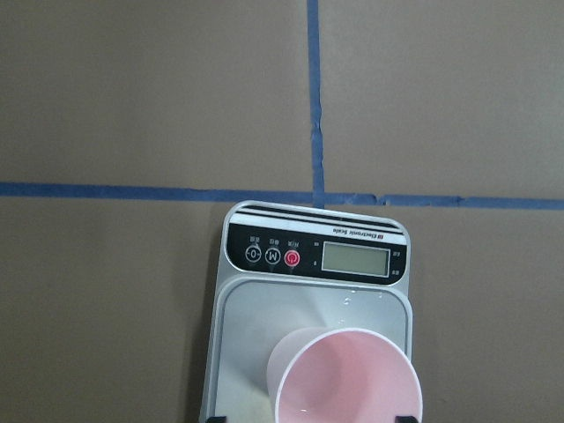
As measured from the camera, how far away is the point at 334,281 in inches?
12.16

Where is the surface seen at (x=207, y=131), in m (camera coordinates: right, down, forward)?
(-0.059, -0.065, 0.323)

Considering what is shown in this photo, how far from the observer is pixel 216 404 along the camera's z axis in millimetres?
271

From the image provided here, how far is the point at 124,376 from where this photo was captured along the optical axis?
290 millimetres

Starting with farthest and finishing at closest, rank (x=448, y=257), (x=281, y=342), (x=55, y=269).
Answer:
(x=448, y=257) > (x=55, y=269) > (x=281, y=342)

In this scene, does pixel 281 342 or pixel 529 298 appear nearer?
pixel 281 342

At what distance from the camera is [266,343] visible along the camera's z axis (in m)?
0.28

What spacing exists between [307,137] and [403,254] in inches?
4.81

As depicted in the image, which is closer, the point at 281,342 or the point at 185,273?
the point at 281,342

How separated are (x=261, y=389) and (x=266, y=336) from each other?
0.115 ft

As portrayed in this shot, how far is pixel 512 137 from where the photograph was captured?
0.38 meters

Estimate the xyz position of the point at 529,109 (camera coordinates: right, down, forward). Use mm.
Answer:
(233, -98, 386)

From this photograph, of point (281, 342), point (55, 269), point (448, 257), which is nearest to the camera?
point (281, 342)

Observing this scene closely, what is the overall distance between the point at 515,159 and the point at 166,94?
12.32 inches

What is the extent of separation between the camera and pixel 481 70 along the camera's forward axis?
1.246 feet

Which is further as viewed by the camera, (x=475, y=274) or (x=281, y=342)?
(x=475, y=274)

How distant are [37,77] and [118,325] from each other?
0.19 meters

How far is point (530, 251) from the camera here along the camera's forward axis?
368 millimetres

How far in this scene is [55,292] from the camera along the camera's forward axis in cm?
28.8

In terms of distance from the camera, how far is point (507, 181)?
1.220 feet

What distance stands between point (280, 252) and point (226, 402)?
0.354 feet

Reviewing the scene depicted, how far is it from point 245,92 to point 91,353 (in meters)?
0.23

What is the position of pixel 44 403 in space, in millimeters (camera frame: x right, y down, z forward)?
(-163, 129, 278)
